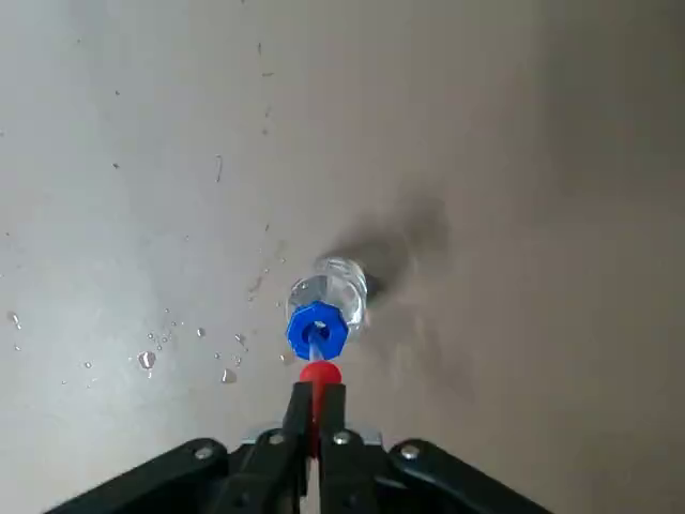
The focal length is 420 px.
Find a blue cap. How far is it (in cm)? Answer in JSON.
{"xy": [317, 323], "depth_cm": 24.3}
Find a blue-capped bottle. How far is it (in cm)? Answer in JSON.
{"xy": [326, 300], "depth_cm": 25.4}
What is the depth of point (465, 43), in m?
0.302
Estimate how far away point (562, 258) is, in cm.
33.0
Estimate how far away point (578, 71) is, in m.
0.302
